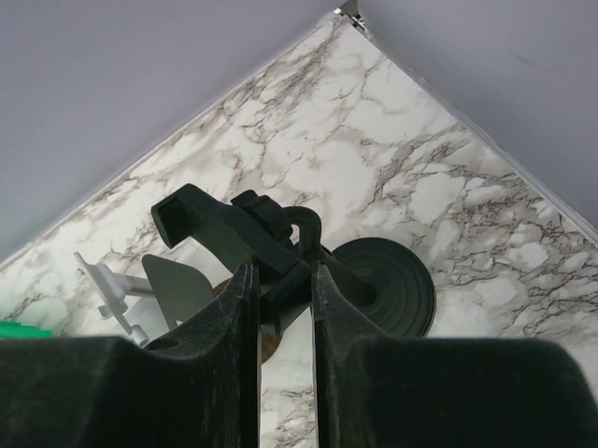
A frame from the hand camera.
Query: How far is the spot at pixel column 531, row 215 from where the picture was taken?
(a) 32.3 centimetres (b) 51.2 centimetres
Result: a
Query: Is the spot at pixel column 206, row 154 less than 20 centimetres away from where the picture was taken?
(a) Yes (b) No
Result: b
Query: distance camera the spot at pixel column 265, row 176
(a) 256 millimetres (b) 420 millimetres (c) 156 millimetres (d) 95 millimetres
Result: b
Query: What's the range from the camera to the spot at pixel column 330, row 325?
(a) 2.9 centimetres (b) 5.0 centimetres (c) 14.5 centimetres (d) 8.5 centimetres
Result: d
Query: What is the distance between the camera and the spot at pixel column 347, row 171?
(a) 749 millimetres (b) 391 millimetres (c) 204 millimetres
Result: b
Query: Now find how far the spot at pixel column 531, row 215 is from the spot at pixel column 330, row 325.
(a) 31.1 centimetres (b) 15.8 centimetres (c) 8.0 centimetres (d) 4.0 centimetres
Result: a
